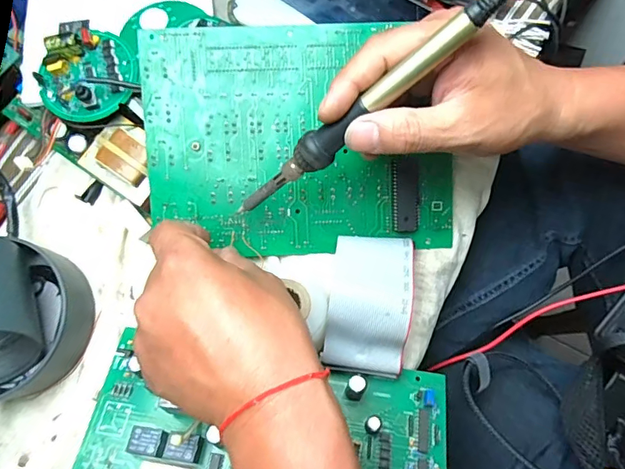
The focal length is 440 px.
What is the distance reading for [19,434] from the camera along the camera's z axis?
0.306m

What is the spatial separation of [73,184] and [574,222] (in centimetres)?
40.8

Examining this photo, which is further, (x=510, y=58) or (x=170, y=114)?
(x=170, y=114)

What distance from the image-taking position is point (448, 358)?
42.7cm

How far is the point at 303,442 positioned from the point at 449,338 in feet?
0.860

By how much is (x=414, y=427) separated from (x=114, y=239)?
0.254 m

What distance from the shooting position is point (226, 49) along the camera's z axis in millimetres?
307

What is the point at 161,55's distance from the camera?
0.305 metres

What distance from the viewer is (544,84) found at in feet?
0.801

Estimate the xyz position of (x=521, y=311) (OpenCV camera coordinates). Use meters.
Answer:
(0.194, 0.072, 0.413)

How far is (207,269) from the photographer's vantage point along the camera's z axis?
8.60 inches

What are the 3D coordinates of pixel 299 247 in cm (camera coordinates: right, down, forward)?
(-0.9, 0.9, 32.5)

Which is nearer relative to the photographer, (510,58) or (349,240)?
(510,58)

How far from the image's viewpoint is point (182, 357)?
213 mm

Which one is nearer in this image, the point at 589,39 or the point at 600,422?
the point at 600,422

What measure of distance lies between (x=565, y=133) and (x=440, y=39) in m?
0.103

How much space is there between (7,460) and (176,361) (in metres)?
0.189

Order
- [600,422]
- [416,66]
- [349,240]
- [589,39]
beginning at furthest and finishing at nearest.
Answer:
[589,39] → [600,422] → [349,240] → [416,66]

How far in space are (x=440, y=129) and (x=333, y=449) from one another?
16.5 centimetres

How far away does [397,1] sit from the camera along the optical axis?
1.101 ft

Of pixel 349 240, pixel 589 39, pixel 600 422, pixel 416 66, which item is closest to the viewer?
pixel 416 66

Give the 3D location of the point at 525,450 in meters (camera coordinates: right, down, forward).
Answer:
(0.184, 0.186, 0.384)

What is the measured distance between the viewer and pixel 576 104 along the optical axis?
0.252m
